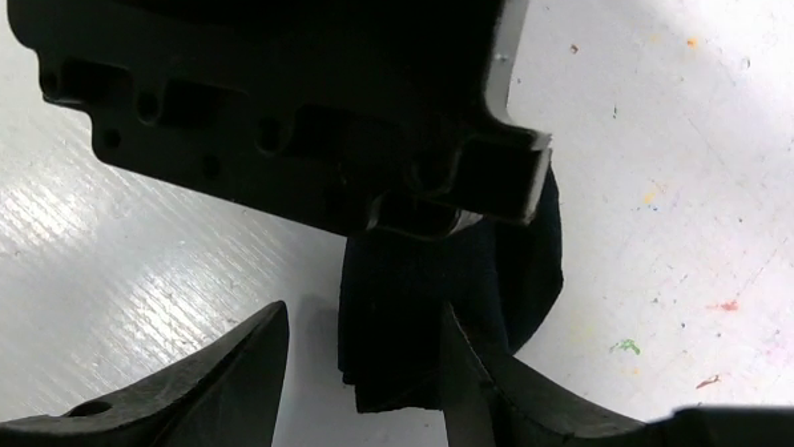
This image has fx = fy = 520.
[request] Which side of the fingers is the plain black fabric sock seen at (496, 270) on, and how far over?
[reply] 4 cm to the right.
